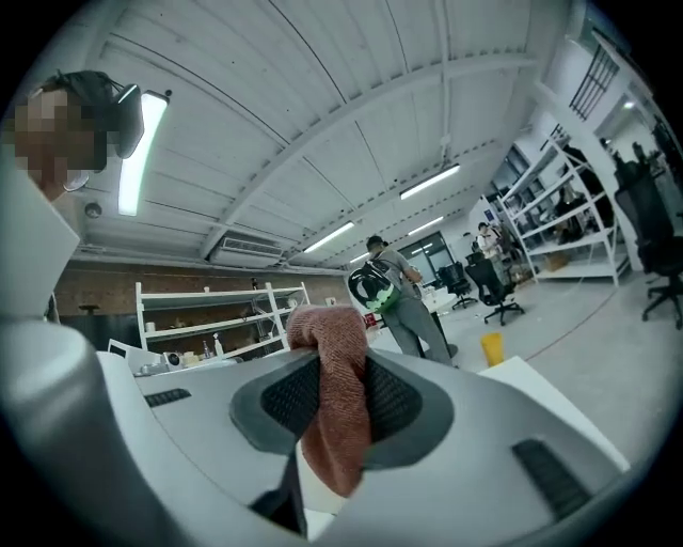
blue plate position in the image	not found
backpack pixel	[392, 297]
